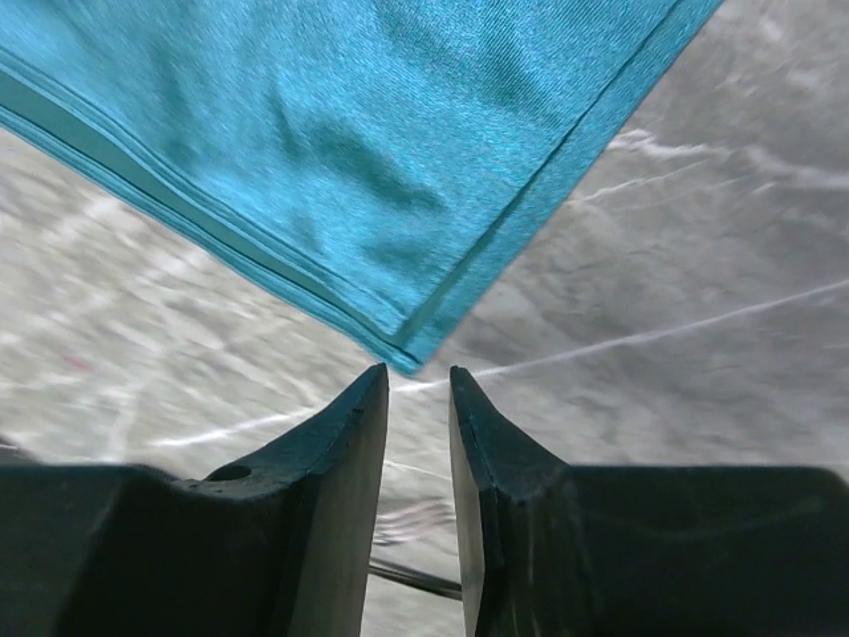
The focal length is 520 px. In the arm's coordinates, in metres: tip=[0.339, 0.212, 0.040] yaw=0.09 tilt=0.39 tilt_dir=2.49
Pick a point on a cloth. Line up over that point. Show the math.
Cloth: at (366, 153)
Going straight down, the gripper lands at: (441, 330)
Gap right in the picture ~ -0.020 m
Gap up in the picture ~ 0.056 m
Picture right, in the arm's axes = (cos(yaw), sin(yaw)) = (cos(0.09), sin(0.09)) = (0.996, 0.090)
Picture up, in the arm's axes = (-sin(yaw), cos(yaw)) = (-0.090, 0.996)
Move = gap right * picture right + gap up * picture up = -0.020 * (0.996, 0.090) + 0.056 * (-0.090, 0.996) = (-0.025, 0.054) m
New position = tip + move = (0.339, 0.212) + (-0.025, 0.054) = (0.314, 0.266) m
Distance to move = sqrt((-0.025)**2 + 0.054**2) = 0.060 m
Lined up before moving (within 0.02 m)? 0.060 >= 0.02, so no
